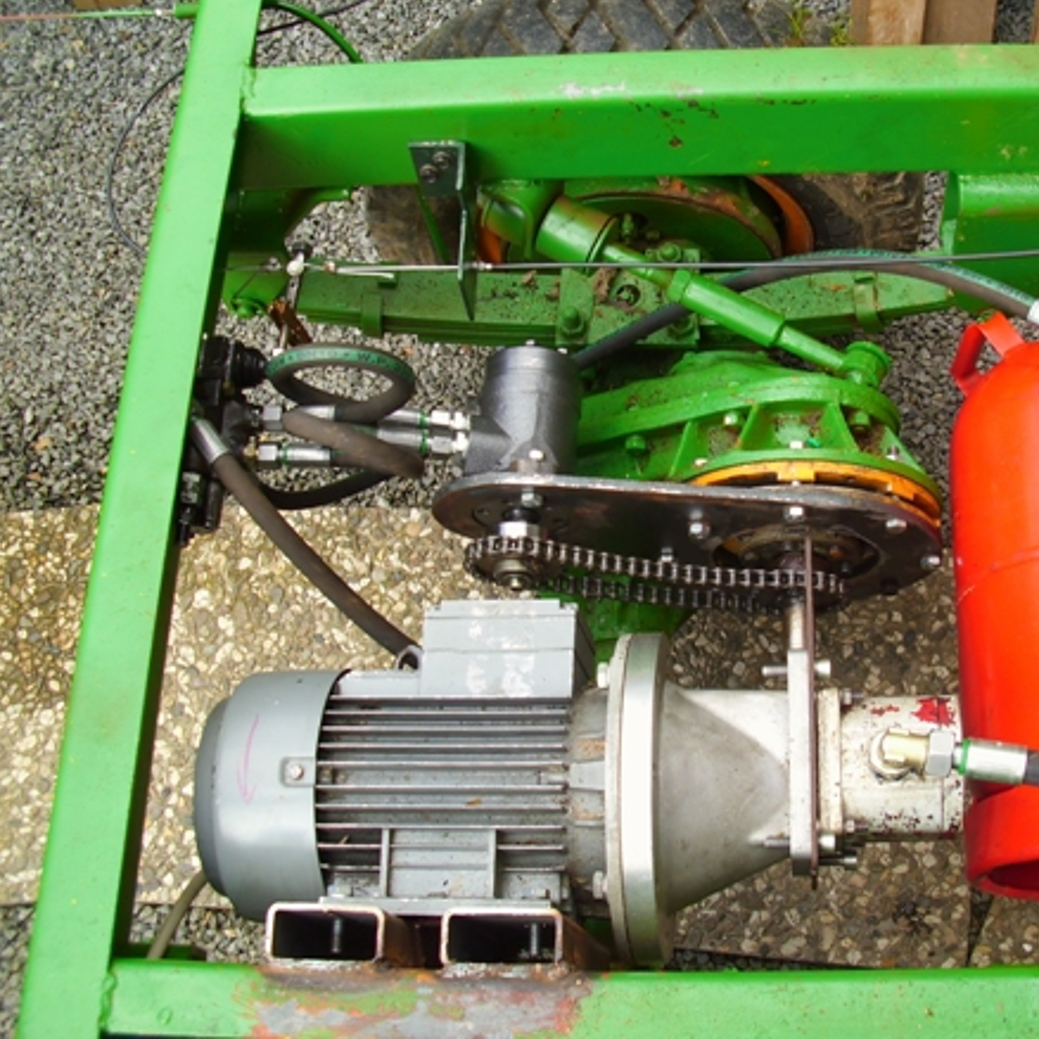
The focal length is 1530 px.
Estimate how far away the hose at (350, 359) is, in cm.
128.5
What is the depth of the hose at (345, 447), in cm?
124.6
